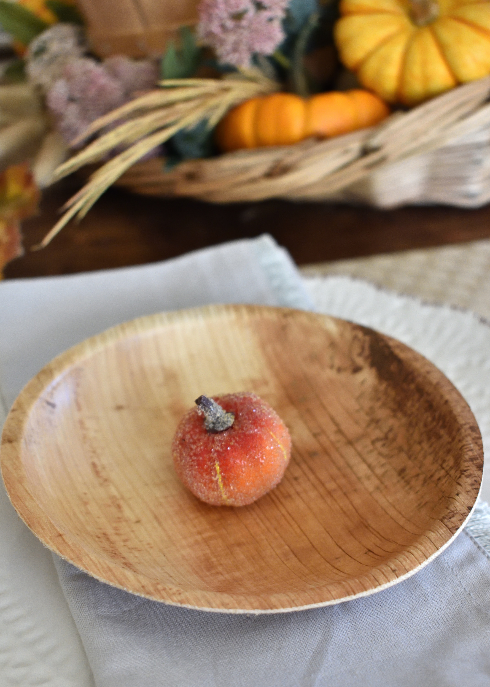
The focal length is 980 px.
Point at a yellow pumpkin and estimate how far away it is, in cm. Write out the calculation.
Pixel: (298, 118)
Opposite edges: (217, 130), (386, 106)
Size in the image = √((386 - 217)² + (130 - 106)²) = 171 px
True size ≈ 8.3 cm
Distance = focal length · true size / size in the image = 980 · 8.3 / 171 = 47.6 cm
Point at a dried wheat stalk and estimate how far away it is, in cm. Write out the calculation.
Pixel: (151, 129)
Opposite edges: (38, 246), (258, 71)
Size in the image = √((258 - 38)² + (246 - 71)²) = 281 px
True size ≈ 13.4 cm
Distance = focal length · true size / size in the image = 980 · 13.4 / 281 = 46.7 cm
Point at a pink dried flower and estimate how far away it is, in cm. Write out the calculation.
Pixel: (95, 91)
Opposite edges: (51, 113), (152, 62)
Size in the image = √((152 - 51)² + (113 - 62)²) = 113 px
True size ≈ 5.6 cm
Distance = focal length · true size / size in the image = 980 · 5.6 / 113 = 48.6 cm
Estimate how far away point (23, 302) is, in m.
0.41
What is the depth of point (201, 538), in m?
0.32
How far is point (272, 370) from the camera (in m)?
0.38
